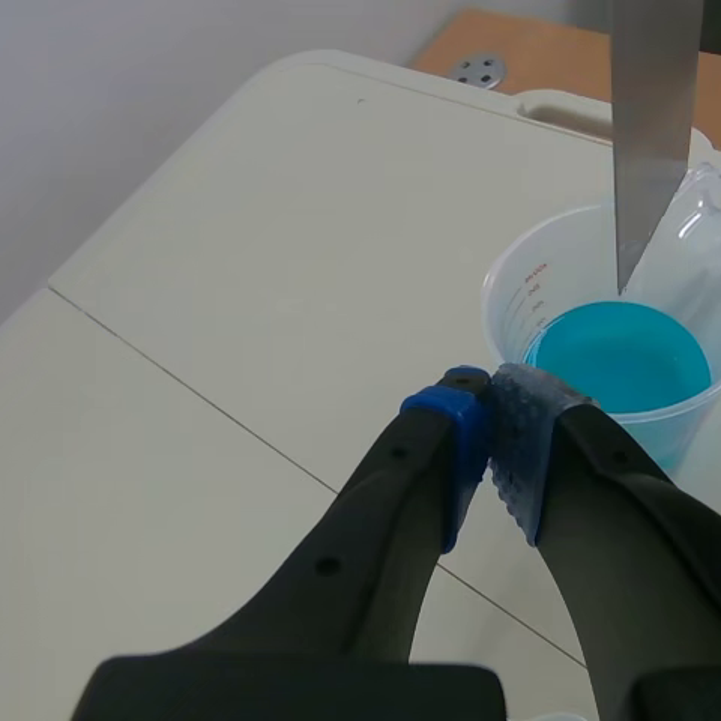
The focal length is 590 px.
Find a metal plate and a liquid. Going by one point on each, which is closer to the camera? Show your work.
Metal plate: at (484, 68), depth ~ 82.4 cm
Liquid: at (624, 353), depth ~ 27.3 cm
Compare the depths: 27.3 < 82.4
Closer to the camera: liquid
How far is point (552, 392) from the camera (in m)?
0.098
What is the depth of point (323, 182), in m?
0.398
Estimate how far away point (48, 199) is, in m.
0.513
